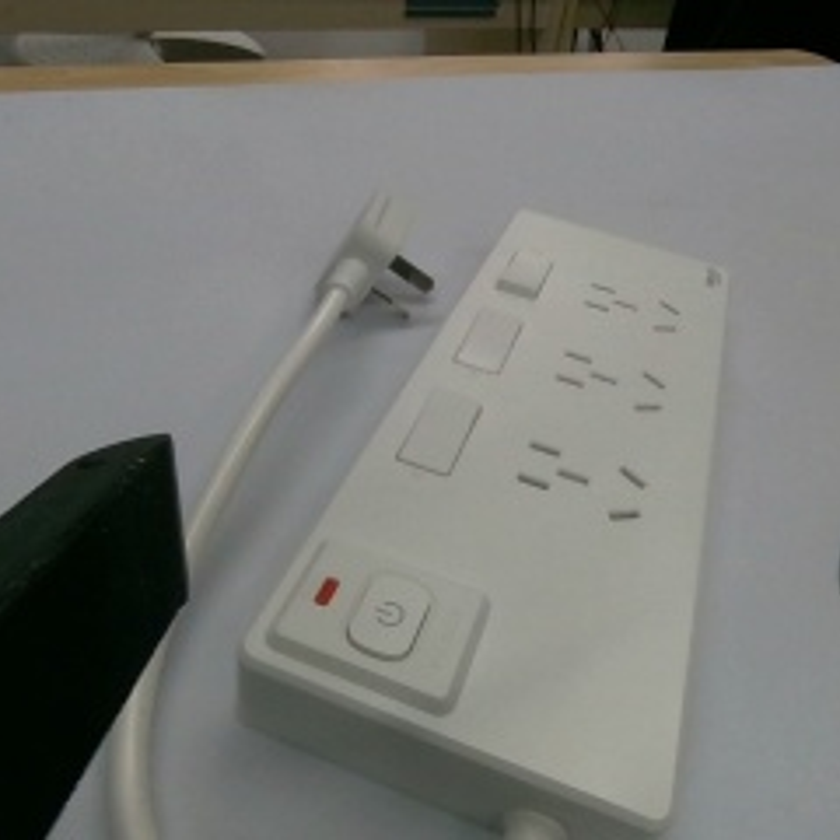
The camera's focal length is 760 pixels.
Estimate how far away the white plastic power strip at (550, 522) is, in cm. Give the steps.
Real size ≈ 8.7 cm
Edges: (339, 490), (703, 545)
Apparent size = sqrt((703 - 339)^2 + (545 - 490)^2) = 368 px
Depth = focal length * real size / apparent size = 760 * 8.7 / 368 = 18.0 cm
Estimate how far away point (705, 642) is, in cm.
19.0
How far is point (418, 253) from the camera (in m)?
0.310
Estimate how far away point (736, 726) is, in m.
0.174
